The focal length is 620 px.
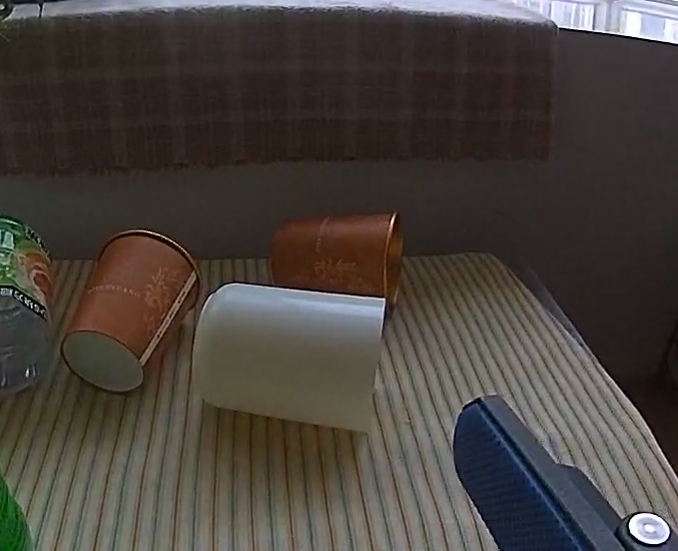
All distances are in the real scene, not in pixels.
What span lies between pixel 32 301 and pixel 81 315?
0.030m

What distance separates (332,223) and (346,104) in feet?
0.420

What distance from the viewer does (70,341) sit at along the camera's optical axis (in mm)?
328

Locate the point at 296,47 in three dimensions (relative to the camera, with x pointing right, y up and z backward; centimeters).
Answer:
(-3.0, 18.3, -47.5)

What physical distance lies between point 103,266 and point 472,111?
348 millimetres

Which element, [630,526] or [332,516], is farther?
[332,516]

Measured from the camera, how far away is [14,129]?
17.70 inches

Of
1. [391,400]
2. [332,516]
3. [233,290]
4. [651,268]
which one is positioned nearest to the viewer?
[332,516]

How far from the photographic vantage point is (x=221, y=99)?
48.1 cm

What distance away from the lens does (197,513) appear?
285mm

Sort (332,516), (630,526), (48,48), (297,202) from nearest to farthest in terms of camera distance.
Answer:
(630,526), (332,516), (48,48), (297,202)

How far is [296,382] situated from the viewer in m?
0.316

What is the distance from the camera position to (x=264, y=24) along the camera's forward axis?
0.459 m

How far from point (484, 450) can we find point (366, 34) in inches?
17.39

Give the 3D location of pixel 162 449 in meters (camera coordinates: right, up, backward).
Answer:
(-0.092, -0.097, -0.318)

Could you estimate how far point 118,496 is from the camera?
28.6 centimetres

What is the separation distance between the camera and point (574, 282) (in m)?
0.671

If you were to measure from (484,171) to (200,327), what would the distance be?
0.350 metres

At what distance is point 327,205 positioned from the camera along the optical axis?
55.2 cm

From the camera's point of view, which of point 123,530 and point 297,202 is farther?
point 297,202

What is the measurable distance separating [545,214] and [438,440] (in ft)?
1.125

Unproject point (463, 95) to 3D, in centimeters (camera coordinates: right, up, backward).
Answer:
(11.5, 15.5, -52.6)

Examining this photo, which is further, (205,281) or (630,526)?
(205,281)
